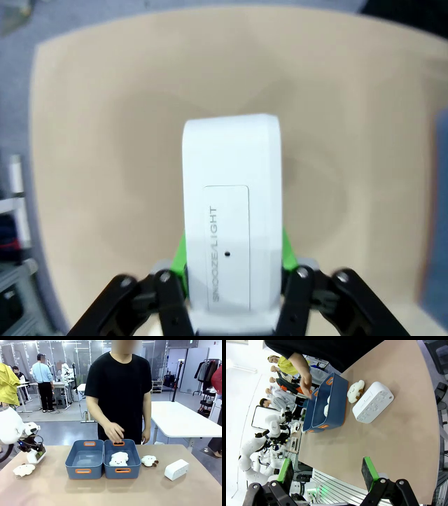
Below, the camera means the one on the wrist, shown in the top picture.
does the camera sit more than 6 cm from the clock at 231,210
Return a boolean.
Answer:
True
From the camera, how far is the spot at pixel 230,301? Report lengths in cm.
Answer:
Approx. 11.1 cm
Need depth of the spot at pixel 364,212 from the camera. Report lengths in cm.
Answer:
Approx. 21.8 cm
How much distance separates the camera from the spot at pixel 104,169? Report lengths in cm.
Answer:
Approx. 20.5 cm
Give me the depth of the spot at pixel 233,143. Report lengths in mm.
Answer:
Approx. 114 mm
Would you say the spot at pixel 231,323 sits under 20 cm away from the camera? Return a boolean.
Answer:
True
